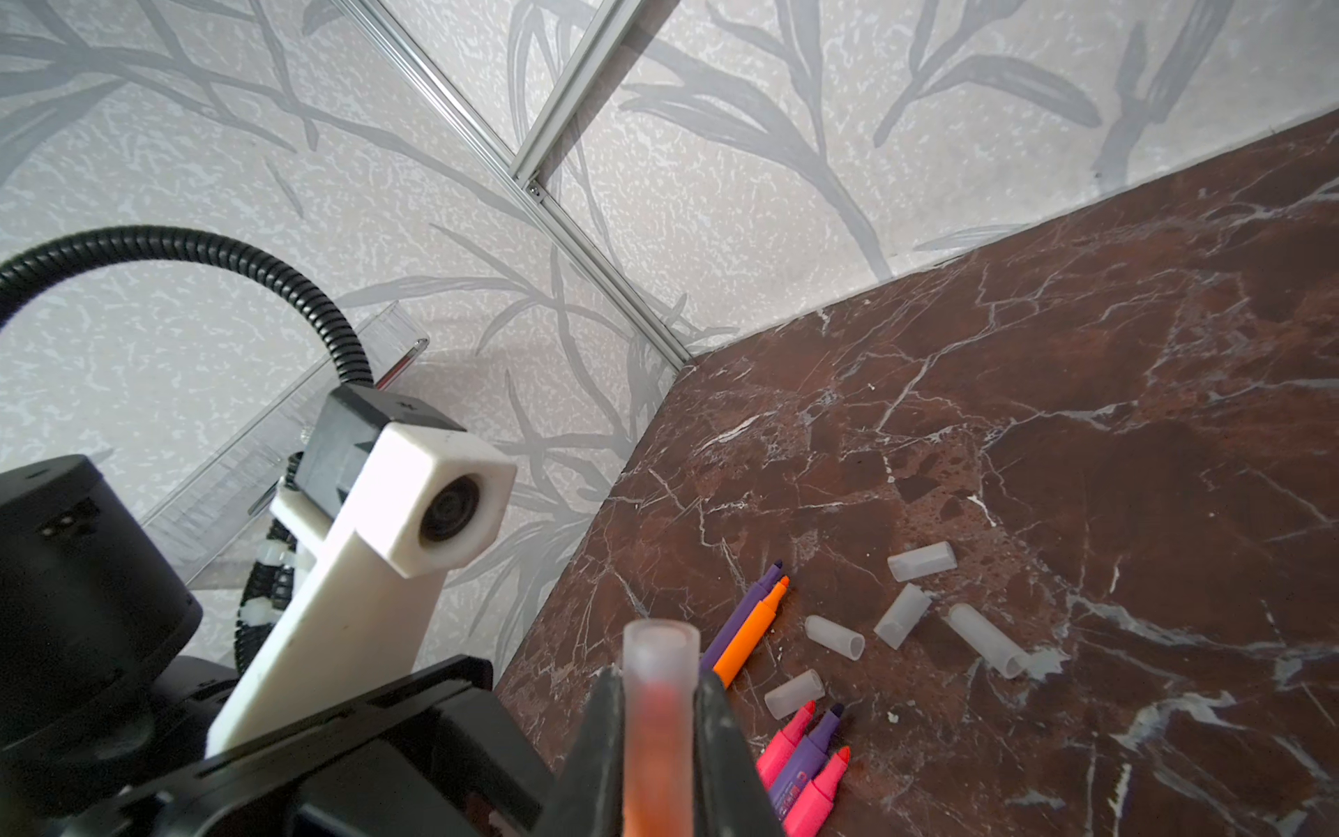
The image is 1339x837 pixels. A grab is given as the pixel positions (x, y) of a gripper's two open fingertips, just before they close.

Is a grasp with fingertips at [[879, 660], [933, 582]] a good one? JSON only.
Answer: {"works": true}

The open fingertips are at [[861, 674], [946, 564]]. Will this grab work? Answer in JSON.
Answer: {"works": false, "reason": "blocked"}

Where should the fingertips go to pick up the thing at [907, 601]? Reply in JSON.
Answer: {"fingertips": [[885, 605], [932, 638]]}

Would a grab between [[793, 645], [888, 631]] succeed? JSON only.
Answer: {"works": false, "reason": "blocked"}

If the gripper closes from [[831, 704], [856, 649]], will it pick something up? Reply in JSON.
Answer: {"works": false, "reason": "finger_hits_object"}

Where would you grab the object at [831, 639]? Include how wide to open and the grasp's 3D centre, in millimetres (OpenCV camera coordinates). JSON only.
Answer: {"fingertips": [[824, 667], [847, 613]], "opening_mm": 37, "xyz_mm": [122, 135, 311]}

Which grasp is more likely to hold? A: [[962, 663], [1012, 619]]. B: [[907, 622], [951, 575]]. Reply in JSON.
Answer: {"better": "A", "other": "misses"}

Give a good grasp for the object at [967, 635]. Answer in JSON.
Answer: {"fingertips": [[958, 663], [1011, 614]]}

